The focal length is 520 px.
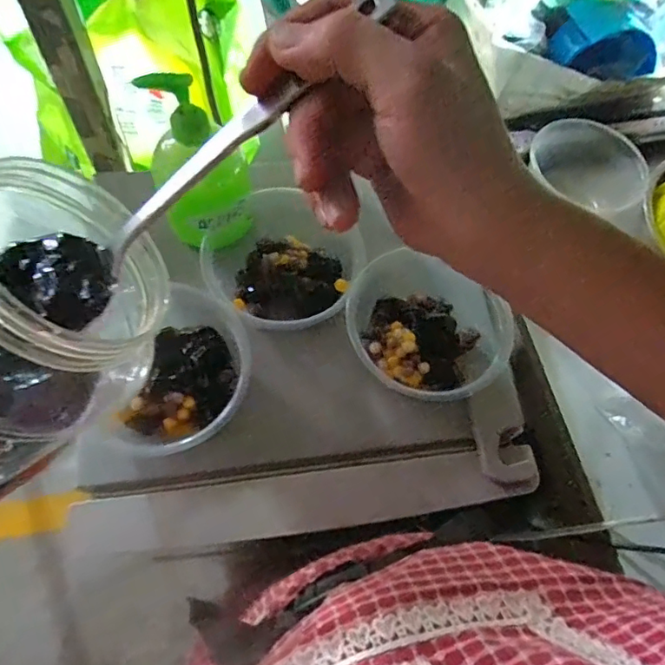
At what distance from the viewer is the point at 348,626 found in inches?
9.71

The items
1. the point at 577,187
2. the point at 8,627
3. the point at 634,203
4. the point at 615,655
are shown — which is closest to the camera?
the point at 615,655

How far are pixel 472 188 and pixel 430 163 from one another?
0.76 inches

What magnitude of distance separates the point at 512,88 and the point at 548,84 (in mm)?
42

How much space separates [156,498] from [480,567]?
26.1cm

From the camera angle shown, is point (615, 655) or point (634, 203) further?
point (634, 203)

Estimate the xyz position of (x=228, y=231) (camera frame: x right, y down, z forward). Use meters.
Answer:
(-0.095, -0.093, 0.479)

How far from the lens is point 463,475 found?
17.32 inches

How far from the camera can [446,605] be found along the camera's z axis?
25.2cm

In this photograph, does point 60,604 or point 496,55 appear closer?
point 496,55

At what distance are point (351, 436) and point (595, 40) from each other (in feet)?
1.808

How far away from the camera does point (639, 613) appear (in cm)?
23.7

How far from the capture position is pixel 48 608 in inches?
41.33

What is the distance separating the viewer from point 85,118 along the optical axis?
1.815ft

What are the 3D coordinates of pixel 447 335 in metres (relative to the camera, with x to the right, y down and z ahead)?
(0.103, 0.003, 0.467)

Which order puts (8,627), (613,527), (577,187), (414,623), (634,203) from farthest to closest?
(8,627) > (577,187) > (634,203) > (613,527) > (414,623)

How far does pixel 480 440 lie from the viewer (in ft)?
1.467

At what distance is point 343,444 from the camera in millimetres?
456

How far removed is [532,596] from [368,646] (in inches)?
3.26

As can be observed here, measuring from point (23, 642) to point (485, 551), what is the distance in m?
1.094

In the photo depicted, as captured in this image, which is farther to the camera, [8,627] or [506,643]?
[8,627]

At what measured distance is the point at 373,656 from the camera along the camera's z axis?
0.235 metres

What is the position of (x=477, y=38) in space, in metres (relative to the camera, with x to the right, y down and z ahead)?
(0.186, -0.378, 0.672)
